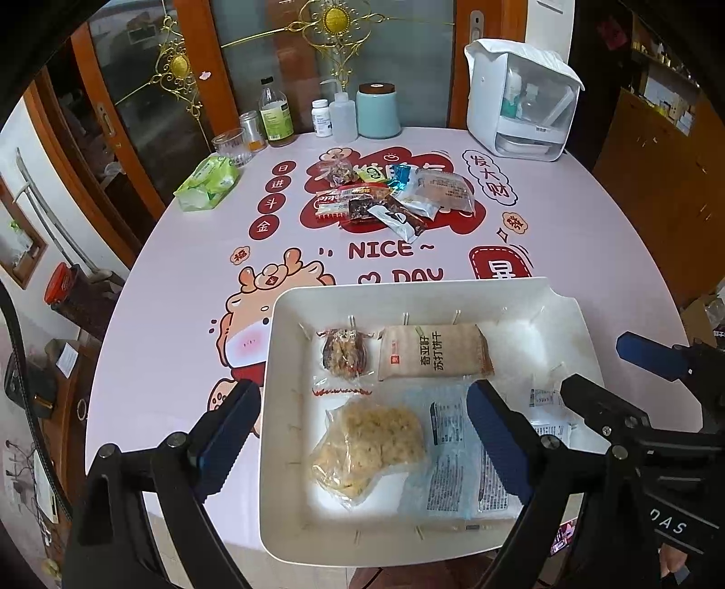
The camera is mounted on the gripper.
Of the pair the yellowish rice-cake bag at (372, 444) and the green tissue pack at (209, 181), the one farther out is the green tissue pack.
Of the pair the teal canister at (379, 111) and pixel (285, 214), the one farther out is the teal canister at (379, 111).
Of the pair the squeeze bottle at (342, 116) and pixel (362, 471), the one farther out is the squeeze bottle at (342, 116).
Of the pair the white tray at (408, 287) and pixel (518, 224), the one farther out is pixel (518, 224).
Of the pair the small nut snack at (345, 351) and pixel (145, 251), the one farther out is pixel (145, 251).
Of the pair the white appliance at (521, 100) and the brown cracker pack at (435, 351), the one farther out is the white appliance.
